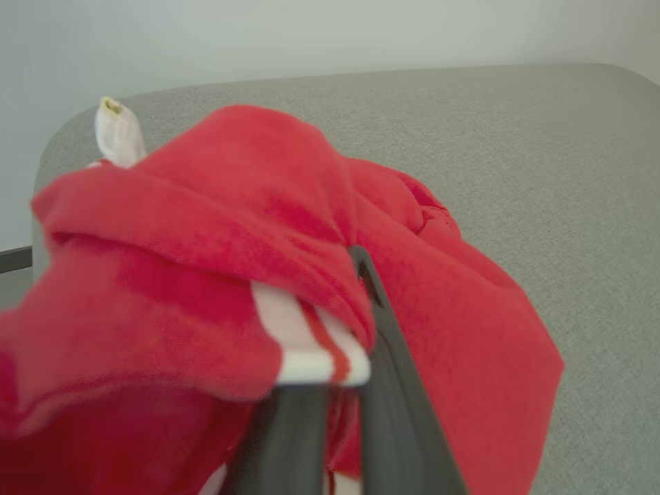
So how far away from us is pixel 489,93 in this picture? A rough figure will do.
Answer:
38 cm
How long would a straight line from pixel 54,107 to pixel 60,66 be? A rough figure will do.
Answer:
6 cm
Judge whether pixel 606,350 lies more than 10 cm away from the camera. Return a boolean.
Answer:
True
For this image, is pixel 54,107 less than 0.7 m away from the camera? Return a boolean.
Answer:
True
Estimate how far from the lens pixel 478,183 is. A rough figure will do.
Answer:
29 cm
